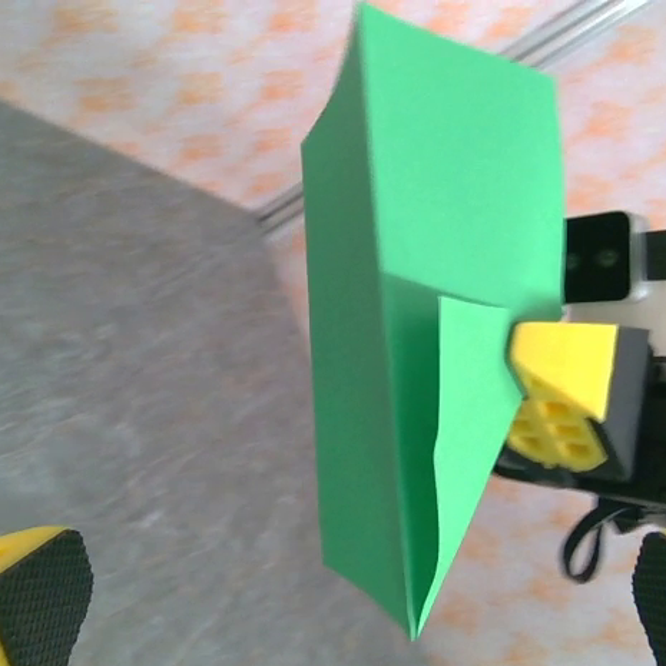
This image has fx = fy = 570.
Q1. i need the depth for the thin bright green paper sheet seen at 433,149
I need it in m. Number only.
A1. 0.180

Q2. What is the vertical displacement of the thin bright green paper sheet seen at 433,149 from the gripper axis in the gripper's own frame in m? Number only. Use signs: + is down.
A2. -0.050

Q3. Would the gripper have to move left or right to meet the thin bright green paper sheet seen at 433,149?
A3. right

